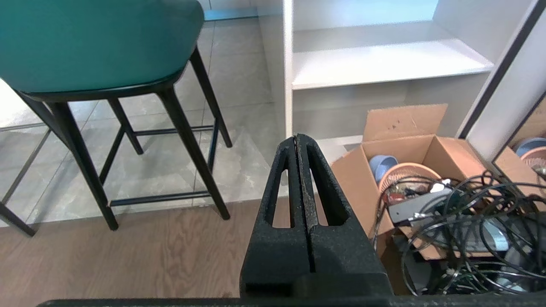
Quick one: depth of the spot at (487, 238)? I'd estimate 54.1 cm.
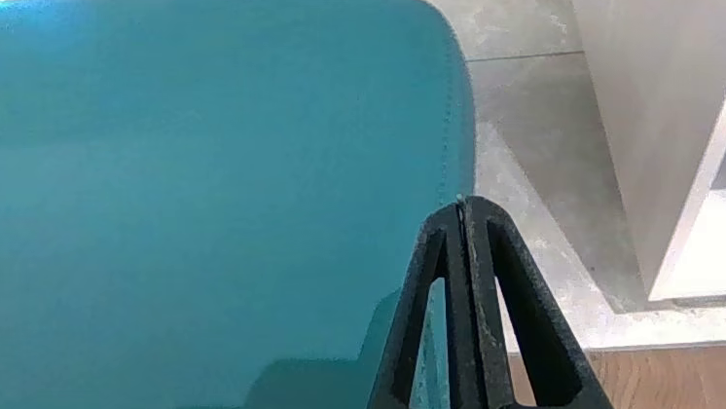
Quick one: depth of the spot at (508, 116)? I'd estimate 107.2 cm.
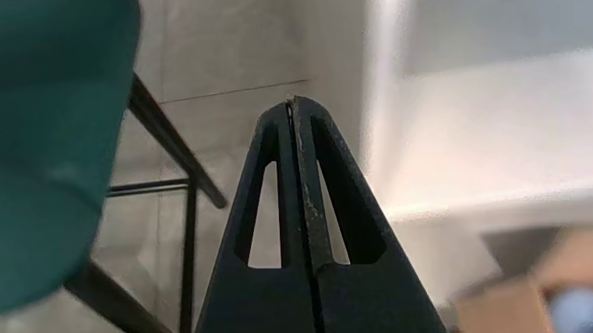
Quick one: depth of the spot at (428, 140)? I'd estimate 54.0 cm.
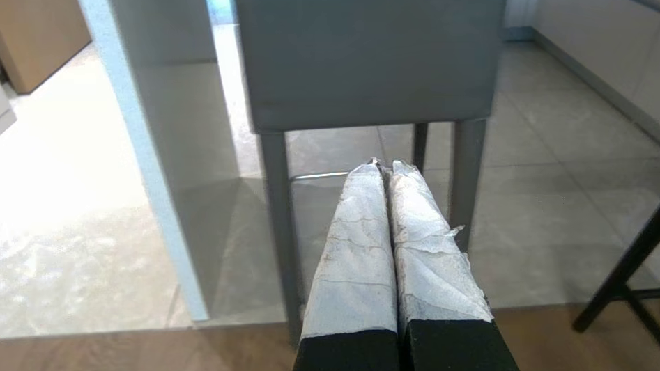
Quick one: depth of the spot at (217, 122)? I'd estimate 122.1 cm.
